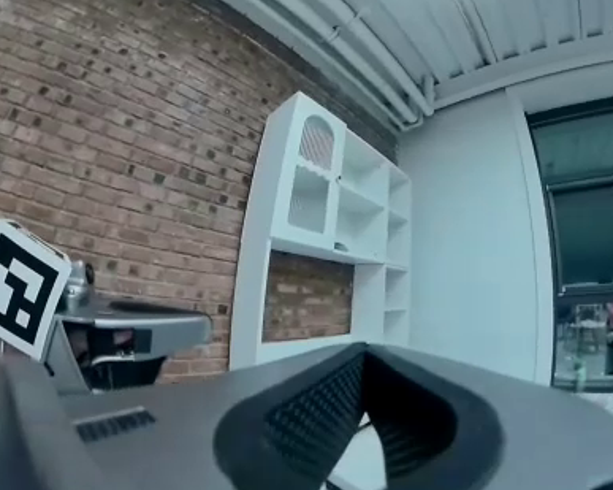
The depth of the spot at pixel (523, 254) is 41 inches.
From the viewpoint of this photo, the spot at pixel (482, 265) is 49 inches away.
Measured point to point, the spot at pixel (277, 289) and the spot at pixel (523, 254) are 56 inches apart.
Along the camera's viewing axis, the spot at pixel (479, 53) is 45 inches out.
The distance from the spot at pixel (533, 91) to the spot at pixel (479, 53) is 20 inches.
